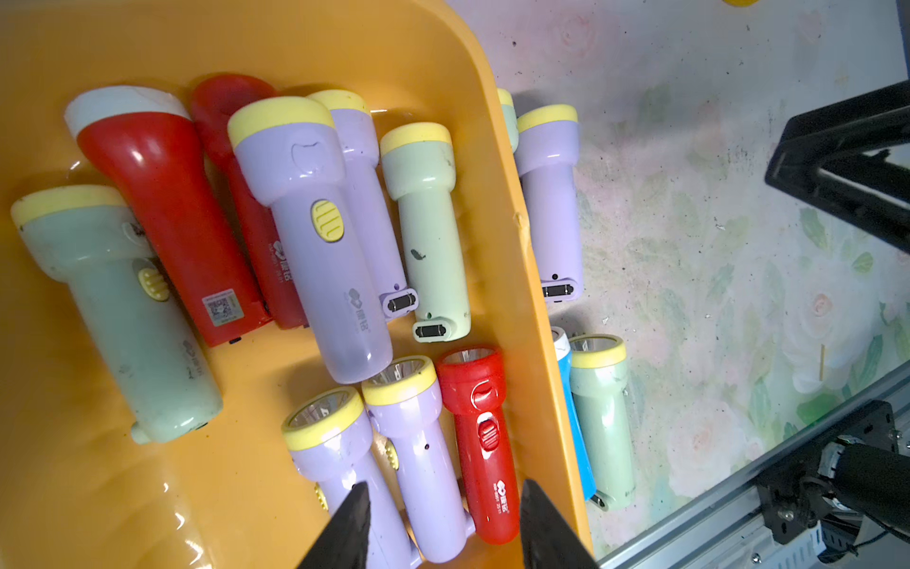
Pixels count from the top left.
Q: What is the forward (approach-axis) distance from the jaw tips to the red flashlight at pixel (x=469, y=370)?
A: 0.093 m
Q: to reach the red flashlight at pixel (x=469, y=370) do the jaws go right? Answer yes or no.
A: Yes
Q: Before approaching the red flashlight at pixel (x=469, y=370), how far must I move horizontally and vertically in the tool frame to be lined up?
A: 0.015 m right; 0.032 m down
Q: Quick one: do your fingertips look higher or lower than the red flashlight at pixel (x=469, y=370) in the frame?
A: Lower
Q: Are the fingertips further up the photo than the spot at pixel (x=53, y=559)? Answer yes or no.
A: Yes
